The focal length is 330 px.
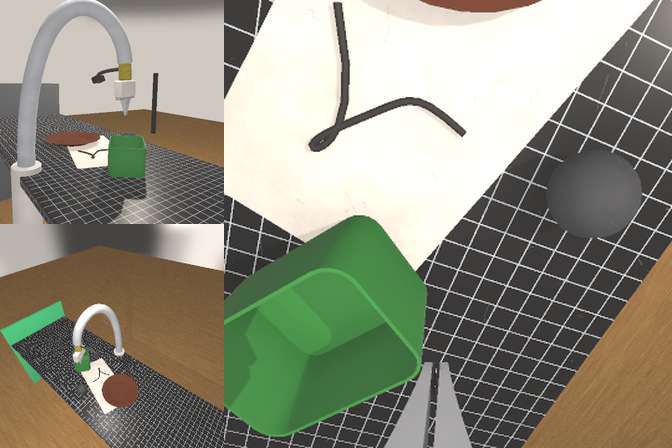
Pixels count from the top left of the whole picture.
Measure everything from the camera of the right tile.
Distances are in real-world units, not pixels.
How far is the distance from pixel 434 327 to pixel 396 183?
158 millimetres

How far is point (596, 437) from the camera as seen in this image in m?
1.380

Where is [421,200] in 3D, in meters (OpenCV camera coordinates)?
(-0.023, -0.020, 0.286)

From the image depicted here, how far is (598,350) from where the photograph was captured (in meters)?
1.184

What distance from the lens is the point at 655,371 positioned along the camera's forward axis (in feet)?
4.035

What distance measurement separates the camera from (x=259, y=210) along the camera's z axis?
28.9 centimetres

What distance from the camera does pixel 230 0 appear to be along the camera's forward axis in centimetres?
22.7

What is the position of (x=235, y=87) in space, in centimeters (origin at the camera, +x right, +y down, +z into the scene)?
(-15.8, -10.1, 24.9)

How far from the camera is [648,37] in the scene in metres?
0.237

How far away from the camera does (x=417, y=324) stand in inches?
10.38

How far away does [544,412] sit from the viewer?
398mm

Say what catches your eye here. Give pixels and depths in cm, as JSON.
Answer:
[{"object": "ball", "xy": [594, 193], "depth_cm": 21.9}, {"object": "bin", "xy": [313, 331], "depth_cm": 33.9}]
